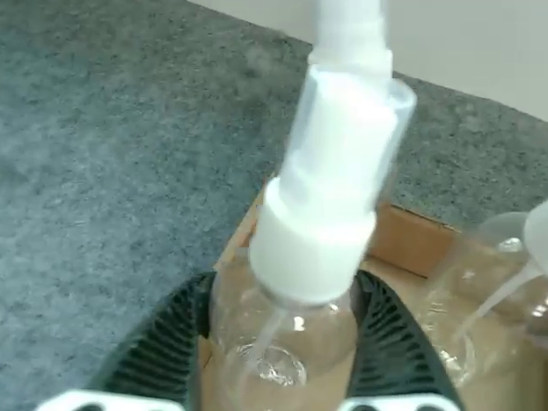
[request] the spot at pixel 445,253 further from lens than the capped bottle at 277,355
True or false?
[reply] True
[request] Depth estimate for the spot at pixel 146,139, please.
[reply] 248 mm
[request] Relative to the camera, is the spot at pixel 496,209 nearer than the spot at pixel 18,99? True or false?
[reply] True
[request] How much distance lies between the spot at pixel 18,99 and the capped bottle at 277,355, point to point?
[reply] 259 mm
[request] Let me know the depth of the spot at pixel 394,348.
[reply] 88 mm
[request] I'd like the distance from the camera to the spot at pixel 132,135.
[reply] 250 mm
